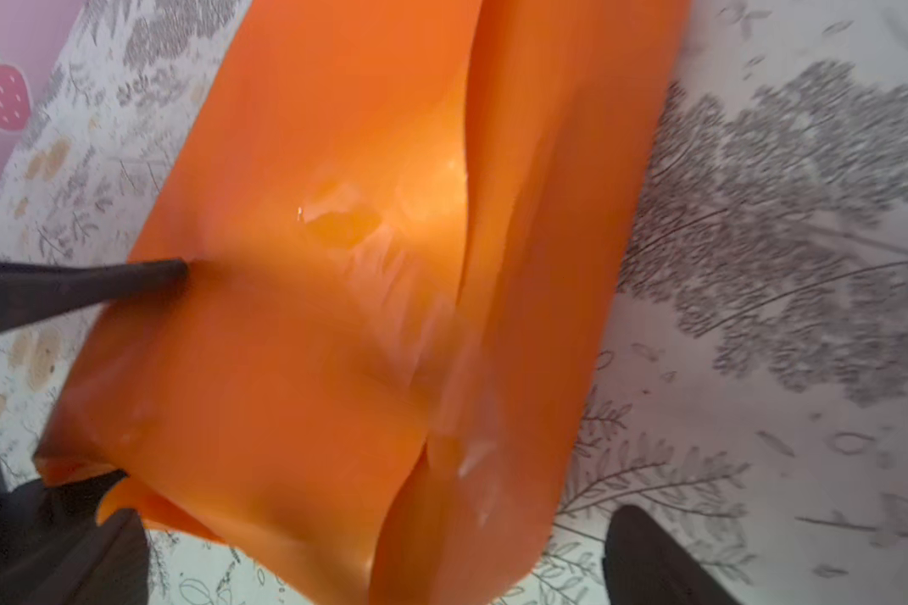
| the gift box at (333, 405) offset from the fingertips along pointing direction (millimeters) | 34 |
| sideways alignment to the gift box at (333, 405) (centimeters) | left: 1.1 |
